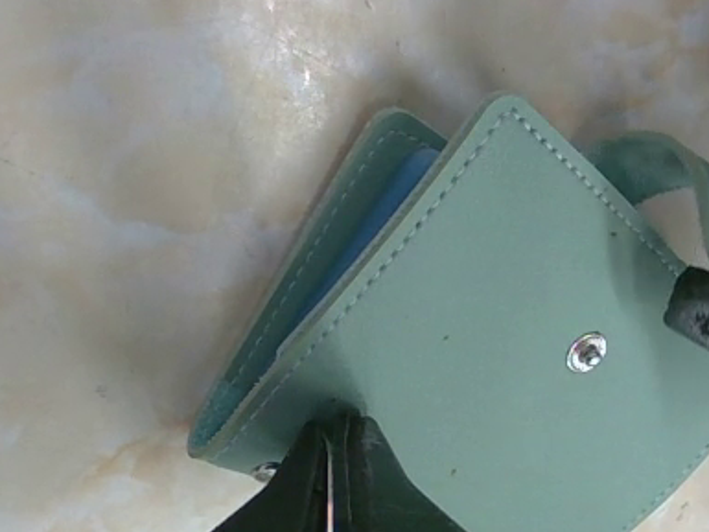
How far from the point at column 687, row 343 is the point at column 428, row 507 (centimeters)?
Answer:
approx 9 centimeters
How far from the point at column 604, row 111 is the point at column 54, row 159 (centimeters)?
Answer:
approx 11 centimeters
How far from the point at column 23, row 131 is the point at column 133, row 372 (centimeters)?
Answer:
approx 5 centimeters
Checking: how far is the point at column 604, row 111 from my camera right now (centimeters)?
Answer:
Estimated at 17 centimeters.
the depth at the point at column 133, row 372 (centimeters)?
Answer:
That's 14 centimeters.
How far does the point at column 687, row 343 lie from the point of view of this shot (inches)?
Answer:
Depth: 6 inches.
